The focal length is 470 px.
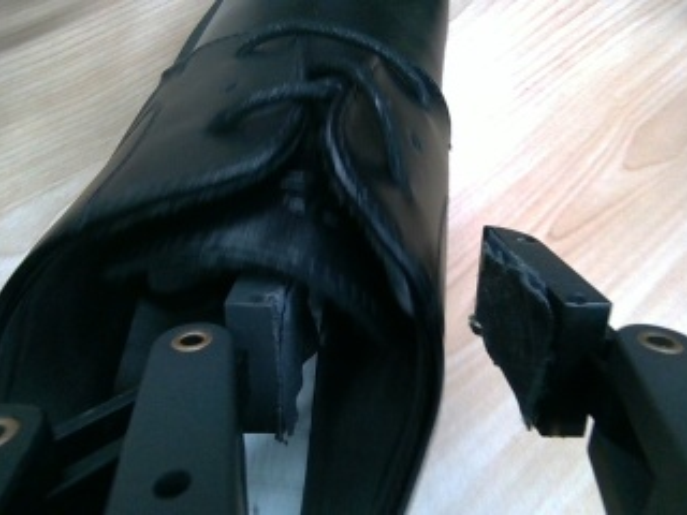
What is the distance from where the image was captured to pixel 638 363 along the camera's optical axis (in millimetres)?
65

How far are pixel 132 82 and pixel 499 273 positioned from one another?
0.163 meters

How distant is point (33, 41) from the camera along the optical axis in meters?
0.181

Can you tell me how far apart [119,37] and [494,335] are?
0.185 m

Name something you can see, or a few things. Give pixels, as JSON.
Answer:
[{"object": "shoe", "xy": [247, 183]}]

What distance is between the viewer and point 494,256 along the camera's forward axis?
0.097 metres

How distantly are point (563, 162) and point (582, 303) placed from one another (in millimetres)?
161

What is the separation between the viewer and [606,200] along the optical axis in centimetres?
21.1

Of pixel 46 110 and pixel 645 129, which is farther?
pixel 645 129

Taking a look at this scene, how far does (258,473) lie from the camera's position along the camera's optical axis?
15.5cm

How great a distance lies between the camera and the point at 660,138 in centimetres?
22.6

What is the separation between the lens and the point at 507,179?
20.4cm

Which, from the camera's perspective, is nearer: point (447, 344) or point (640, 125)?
point (447, 344)

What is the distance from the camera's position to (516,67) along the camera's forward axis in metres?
0.221

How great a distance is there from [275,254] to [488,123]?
0.165 meters

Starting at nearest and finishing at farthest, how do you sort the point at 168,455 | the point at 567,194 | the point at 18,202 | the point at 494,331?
the point at 168,455
the point at 494,331
the point at 18,202
the point at 567,194

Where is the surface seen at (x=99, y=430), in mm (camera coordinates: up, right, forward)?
(-25, -35, 67)

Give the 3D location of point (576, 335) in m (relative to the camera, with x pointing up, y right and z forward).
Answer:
(-0.013, 0.037, 0.074)
